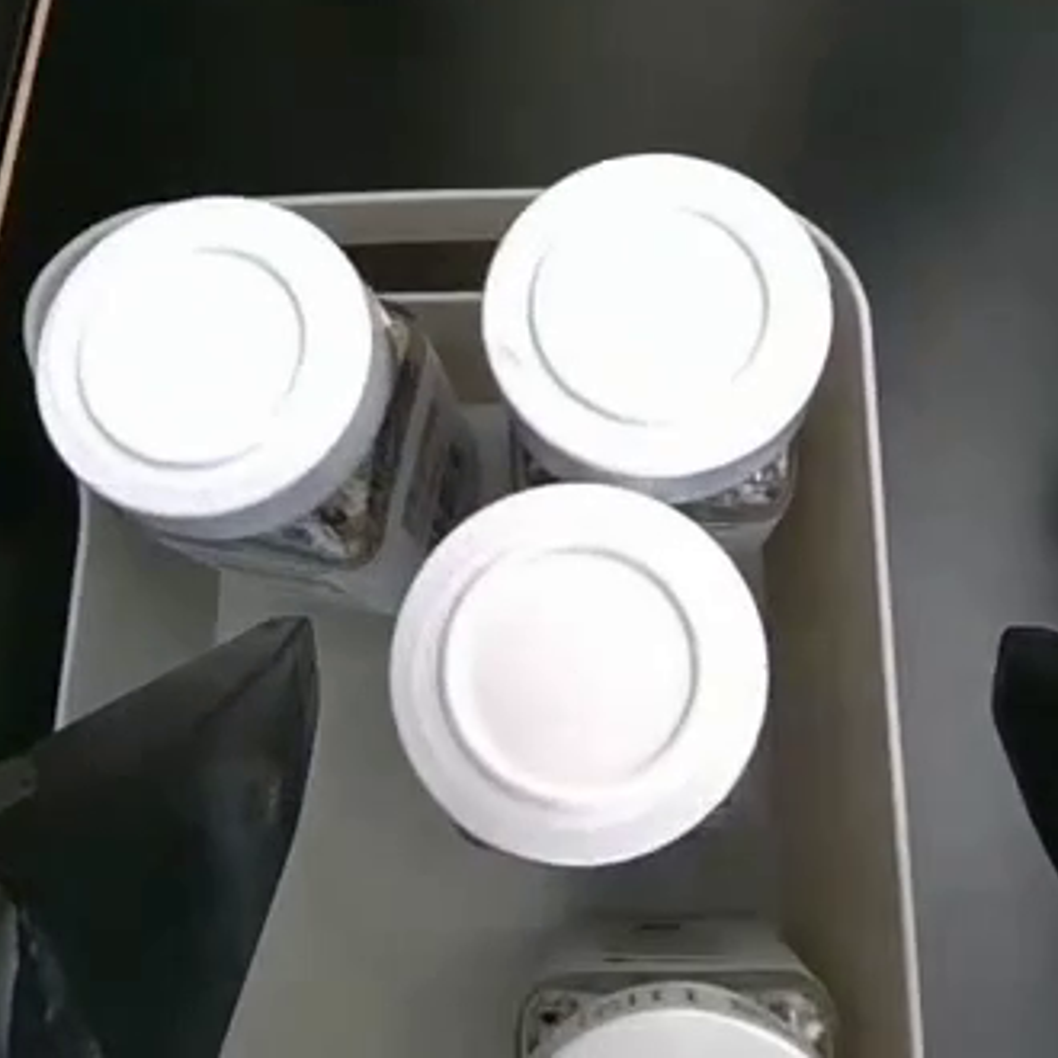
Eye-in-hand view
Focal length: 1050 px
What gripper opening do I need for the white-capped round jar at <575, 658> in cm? 4.6 centimetres.
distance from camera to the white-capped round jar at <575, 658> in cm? 12.4 centimetres.
